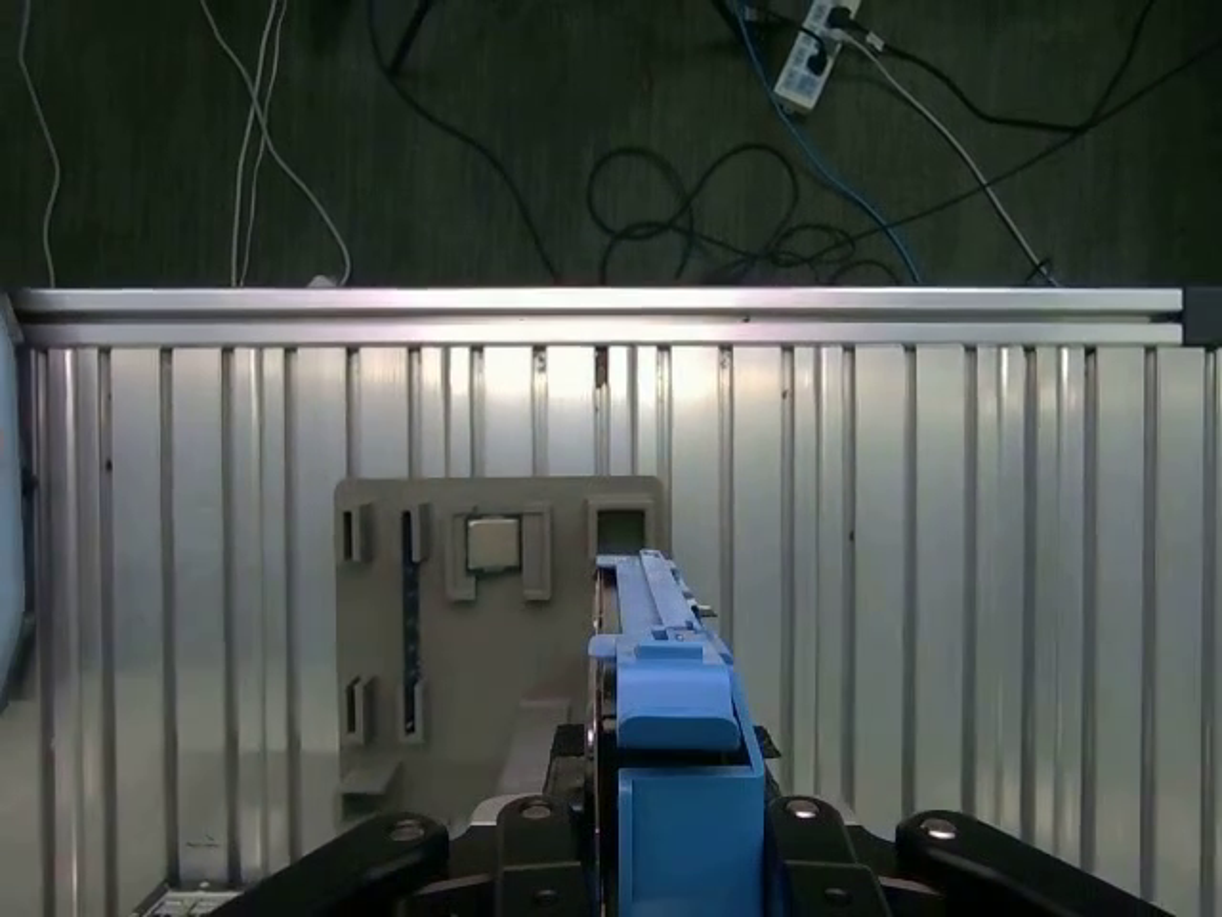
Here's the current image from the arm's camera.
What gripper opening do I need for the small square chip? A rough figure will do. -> About 33 mm
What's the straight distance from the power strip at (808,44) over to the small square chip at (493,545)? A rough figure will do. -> About 1224 mm
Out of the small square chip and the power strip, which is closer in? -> The small square chip
